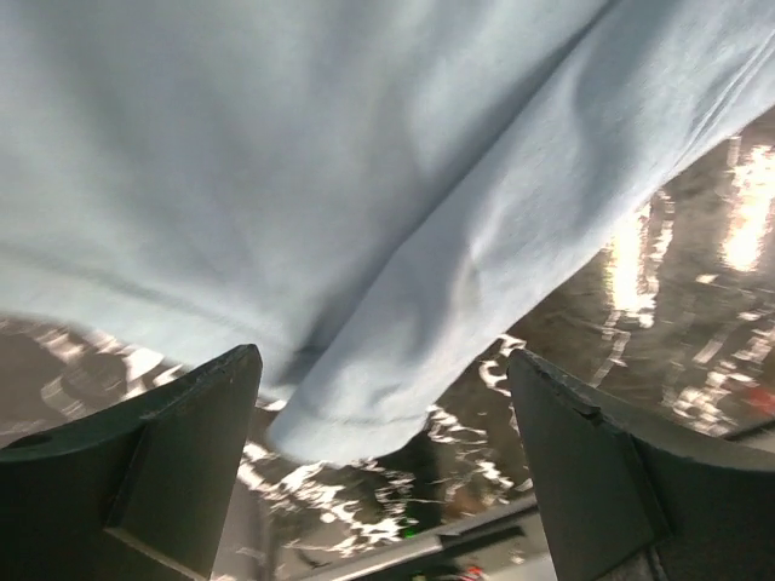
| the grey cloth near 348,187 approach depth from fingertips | 4.1 cm |
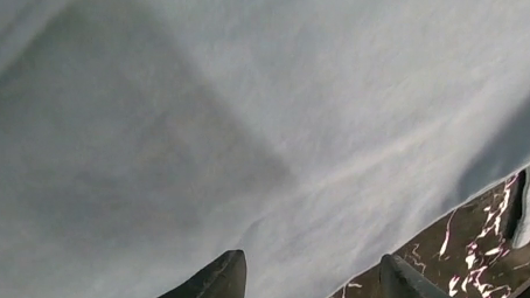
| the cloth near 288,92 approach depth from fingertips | 4.4 cm |
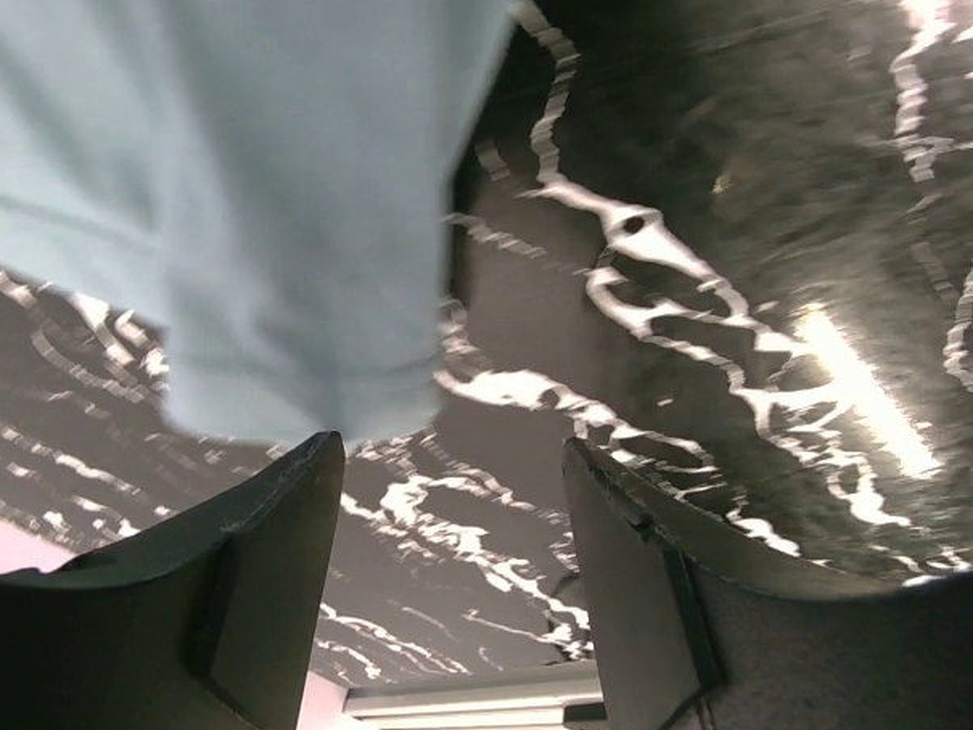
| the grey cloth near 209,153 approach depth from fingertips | 2.6 cm |
